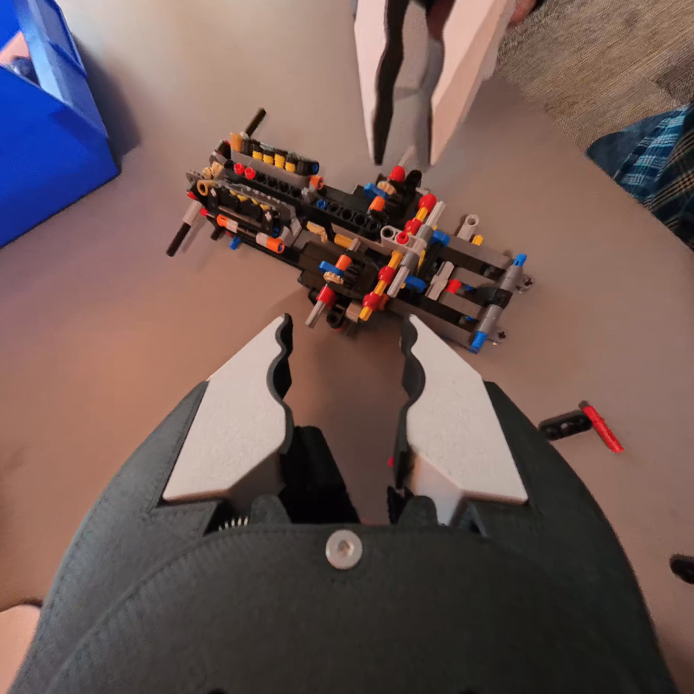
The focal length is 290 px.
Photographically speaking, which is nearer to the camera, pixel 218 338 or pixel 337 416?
pixel 337 416

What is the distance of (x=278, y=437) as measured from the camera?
7.3 cm

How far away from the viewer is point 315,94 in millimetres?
209

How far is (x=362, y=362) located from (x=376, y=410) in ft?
0.10

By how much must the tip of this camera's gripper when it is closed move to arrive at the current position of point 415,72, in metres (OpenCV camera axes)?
(0.042, -0.154, 0.027)

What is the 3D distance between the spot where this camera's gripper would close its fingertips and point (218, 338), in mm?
94

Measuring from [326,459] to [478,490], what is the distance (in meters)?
0.12

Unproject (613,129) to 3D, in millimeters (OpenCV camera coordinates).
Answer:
(830, -678, 908)

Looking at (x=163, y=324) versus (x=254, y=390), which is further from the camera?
(x=163, y=324)

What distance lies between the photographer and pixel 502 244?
0.17 m

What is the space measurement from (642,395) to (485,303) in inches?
3.51

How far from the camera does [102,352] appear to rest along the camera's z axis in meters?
0.20

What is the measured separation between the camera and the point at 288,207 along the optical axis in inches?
6.58

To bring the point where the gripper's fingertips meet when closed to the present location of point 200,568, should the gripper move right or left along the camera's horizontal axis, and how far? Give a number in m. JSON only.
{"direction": "left", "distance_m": 0.024}

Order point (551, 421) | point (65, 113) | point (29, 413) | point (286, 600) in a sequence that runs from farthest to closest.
point (29, 413) > point (65, 113) > point (551, 421) > point (286, 600)

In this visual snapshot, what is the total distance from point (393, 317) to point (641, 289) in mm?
131

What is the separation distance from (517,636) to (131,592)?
0.06 m

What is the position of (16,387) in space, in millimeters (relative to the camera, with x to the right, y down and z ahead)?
(-239, 29, 211)

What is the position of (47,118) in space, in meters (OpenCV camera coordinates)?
(-0.179, -0.136, 0.174)

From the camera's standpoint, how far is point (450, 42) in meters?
0.13

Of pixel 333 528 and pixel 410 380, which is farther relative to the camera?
pixel 410 380

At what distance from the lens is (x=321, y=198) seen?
160mm

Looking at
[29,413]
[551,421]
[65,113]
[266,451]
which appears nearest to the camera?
[266,451]

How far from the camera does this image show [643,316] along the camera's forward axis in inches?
6.01

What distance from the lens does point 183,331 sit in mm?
196

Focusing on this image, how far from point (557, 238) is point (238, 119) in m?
0.23

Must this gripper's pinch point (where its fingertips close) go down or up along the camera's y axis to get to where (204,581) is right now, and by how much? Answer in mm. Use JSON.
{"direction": "down", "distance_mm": 52}
